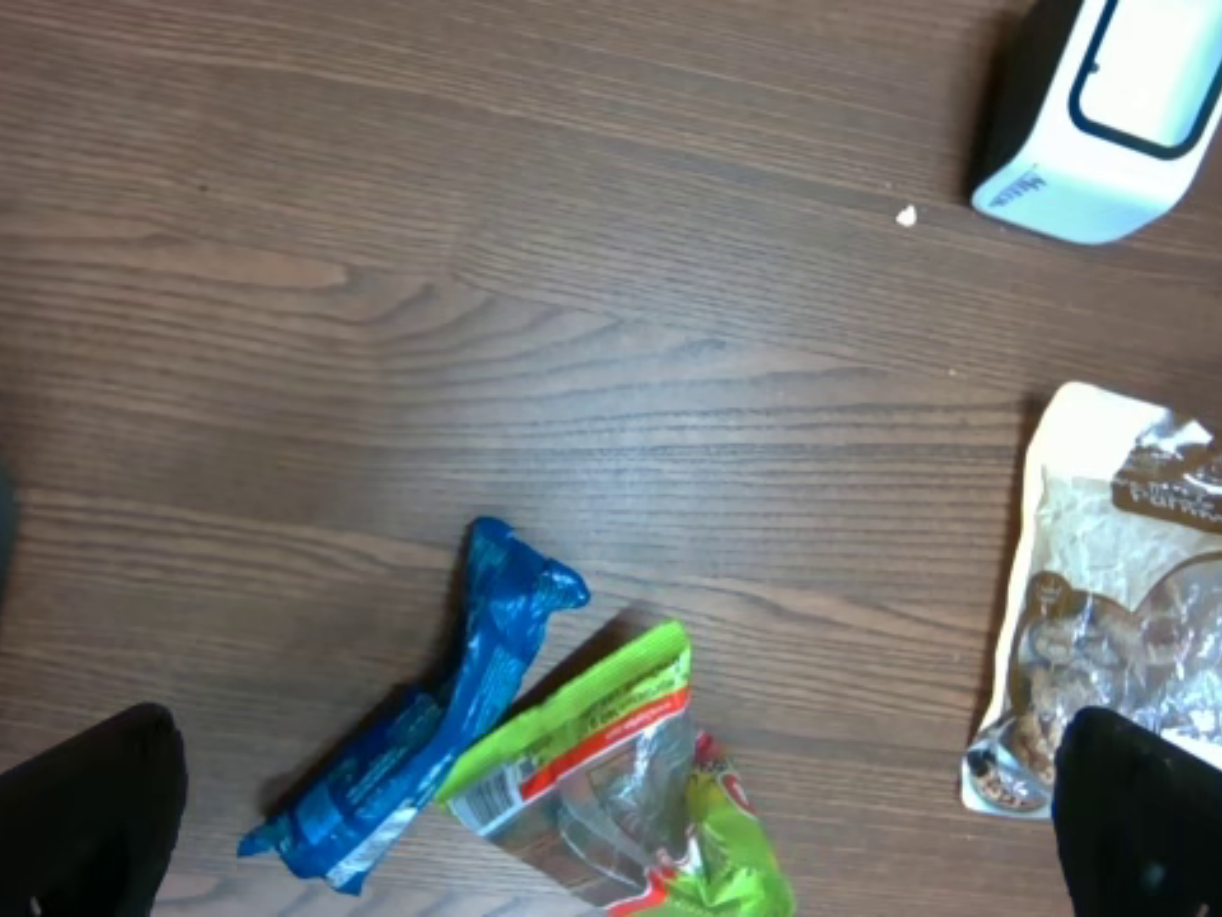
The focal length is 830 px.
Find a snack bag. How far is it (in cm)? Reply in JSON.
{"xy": [594, 788], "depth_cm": 34.5}
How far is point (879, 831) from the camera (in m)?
0.426
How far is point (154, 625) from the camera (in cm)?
36.7
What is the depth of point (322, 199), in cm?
38.5
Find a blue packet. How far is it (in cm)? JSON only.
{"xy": [339, 824], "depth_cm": 34.1}
